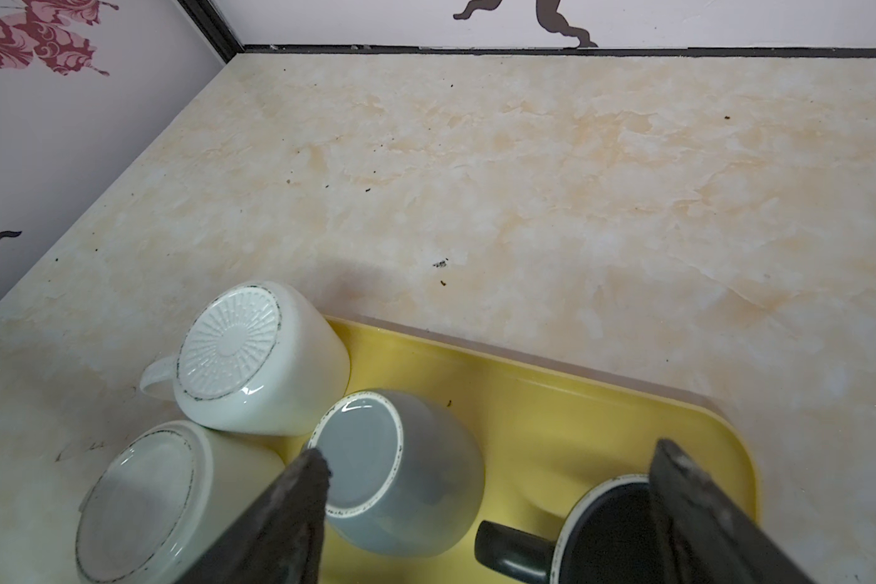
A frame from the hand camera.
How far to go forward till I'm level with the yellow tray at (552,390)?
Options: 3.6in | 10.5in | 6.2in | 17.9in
6.2in
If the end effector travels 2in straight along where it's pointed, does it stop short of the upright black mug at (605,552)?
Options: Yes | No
No
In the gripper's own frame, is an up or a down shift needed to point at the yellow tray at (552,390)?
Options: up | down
down
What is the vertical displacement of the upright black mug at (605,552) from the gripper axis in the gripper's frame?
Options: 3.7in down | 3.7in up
3.7in down
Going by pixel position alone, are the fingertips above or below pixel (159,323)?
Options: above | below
below
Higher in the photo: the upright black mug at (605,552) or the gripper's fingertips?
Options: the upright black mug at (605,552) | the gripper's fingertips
the gripper's fingertips
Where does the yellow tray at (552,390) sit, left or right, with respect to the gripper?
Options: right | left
right
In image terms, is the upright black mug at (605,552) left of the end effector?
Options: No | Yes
No
